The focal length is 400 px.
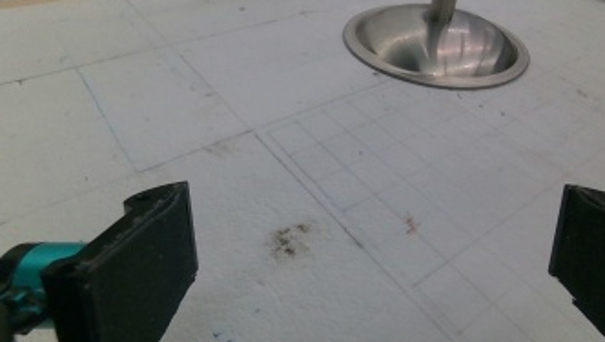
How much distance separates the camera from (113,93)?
0.851ft

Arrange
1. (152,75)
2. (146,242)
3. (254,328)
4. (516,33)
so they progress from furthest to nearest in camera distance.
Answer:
(516,33)
(152,75)
(254,328)
(146,242)

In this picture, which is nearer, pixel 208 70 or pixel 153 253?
pixel 153 253

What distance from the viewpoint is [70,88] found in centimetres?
26.3

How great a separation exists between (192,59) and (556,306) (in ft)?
0.879

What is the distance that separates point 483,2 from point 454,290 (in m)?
0.357

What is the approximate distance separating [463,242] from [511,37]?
237mm

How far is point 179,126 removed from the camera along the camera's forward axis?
0.235 meters

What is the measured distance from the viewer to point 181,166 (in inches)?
8.23

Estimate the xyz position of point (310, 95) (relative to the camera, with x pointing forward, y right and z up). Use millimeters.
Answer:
(261, 6, 49)

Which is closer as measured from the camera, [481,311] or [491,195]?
[481,311]

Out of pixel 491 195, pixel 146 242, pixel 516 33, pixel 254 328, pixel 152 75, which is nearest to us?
pixel 146 242

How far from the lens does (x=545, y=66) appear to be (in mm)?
299

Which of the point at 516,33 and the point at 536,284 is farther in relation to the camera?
the point at 516,33

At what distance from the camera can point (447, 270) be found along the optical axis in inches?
6.38

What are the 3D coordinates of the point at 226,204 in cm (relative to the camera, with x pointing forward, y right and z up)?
(18.9, -3.5, -1.6)

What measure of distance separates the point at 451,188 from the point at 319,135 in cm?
7.9

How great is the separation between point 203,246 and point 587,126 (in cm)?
24.4

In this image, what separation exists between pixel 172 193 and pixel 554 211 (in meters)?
0.183

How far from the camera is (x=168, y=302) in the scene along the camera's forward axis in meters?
0.083

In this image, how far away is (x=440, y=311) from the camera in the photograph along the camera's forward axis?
148 millimetres

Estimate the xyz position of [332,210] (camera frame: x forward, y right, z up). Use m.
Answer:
(0.187, 0.015, -0.019)

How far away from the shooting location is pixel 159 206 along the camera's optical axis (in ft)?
0.274
